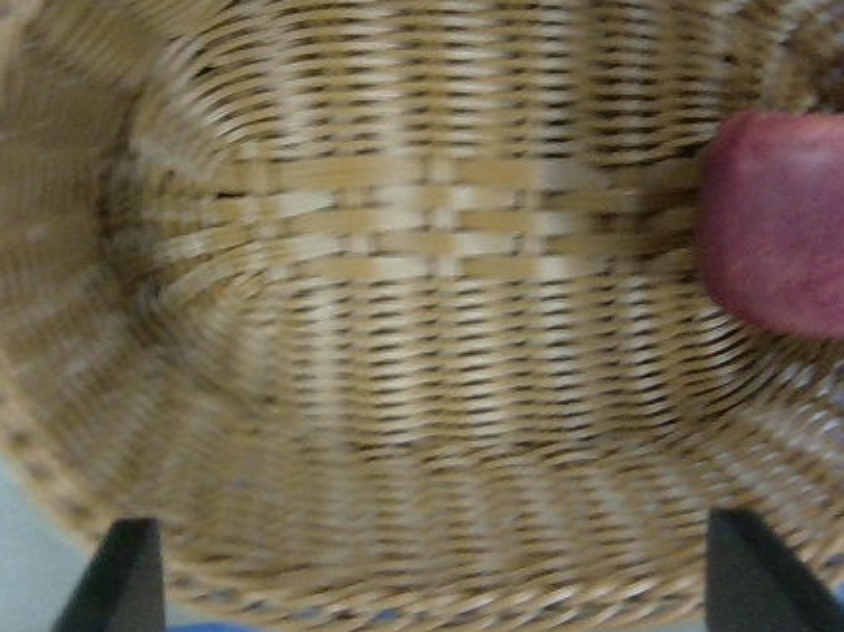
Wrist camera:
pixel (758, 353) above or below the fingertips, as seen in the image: above
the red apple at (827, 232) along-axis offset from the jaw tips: 11 cm
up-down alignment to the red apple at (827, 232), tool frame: up by 4 cm
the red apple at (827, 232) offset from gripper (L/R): right by 12 cm
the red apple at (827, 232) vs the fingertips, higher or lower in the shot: higher
